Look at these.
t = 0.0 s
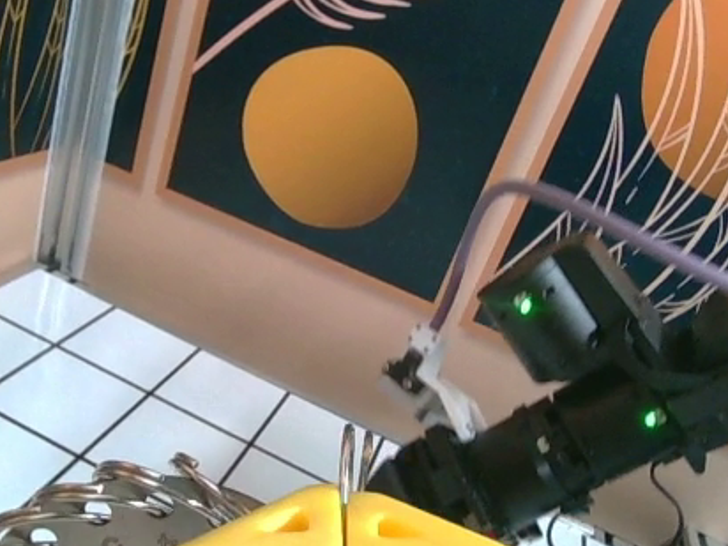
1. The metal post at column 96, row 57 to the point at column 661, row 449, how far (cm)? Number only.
61.5
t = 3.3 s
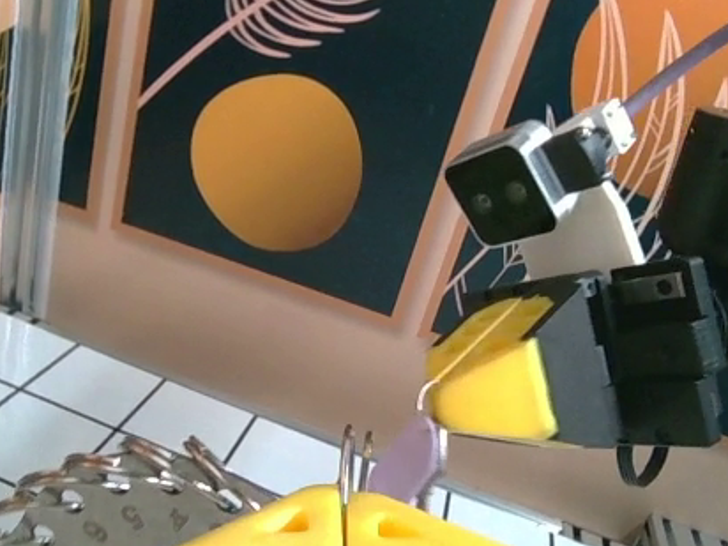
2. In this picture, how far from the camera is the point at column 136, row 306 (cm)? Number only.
77.7
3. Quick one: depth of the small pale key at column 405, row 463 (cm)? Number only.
24.6
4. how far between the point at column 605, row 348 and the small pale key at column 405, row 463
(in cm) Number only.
8.9
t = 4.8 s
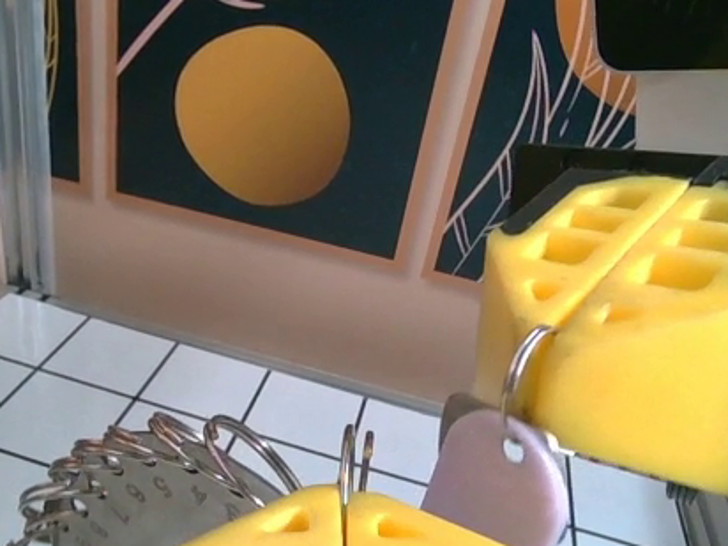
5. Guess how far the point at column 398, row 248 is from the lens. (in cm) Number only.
71.6
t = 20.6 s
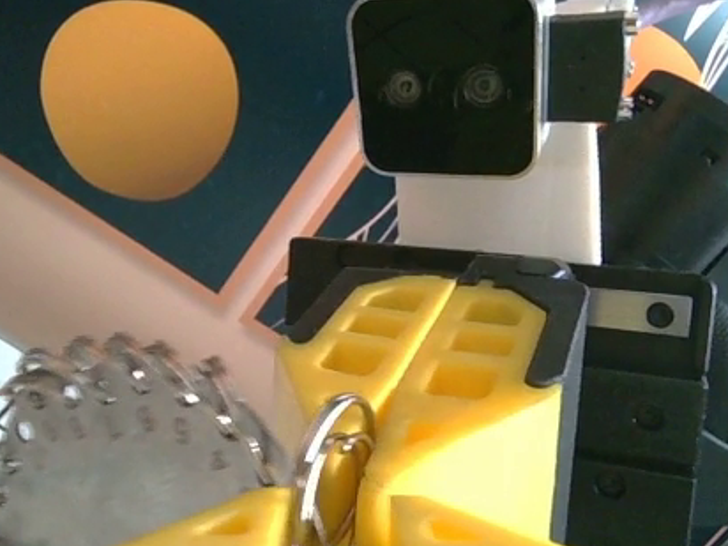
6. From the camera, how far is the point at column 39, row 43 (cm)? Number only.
59.6
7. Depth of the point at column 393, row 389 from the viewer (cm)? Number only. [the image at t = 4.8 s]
71.9
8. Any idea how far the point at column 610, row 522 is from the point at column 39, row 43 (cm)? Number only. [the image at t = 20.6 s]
60.8
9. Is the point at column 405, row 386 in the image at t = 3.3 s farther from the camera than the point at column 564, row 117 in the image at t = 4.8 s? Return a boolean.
True
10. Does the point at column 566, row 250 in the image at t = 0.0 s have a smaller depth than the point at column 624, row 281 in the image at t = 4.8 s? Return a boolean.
False
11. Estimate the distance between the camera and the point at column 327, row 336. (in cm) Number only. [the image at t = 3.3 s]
73.8
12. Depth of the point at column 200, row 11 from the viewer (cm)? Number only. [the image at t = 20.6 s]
58.9
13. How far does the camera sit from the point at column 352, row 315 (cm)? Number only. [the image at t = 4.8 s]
75.7
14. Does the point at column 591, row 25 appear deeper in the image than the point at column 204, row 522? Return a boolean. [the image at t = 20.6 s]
True
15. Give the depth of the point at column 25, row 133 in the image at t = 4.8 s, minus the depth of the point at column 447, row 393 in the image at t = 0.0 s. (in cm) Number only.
27.8
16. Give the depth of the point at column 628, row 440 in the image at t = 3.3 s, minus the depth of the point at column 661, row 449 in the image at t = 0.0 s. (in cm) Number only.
-8.1
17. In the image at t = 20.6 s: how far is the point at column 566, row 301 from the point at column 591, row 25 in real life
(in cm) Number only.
5.9
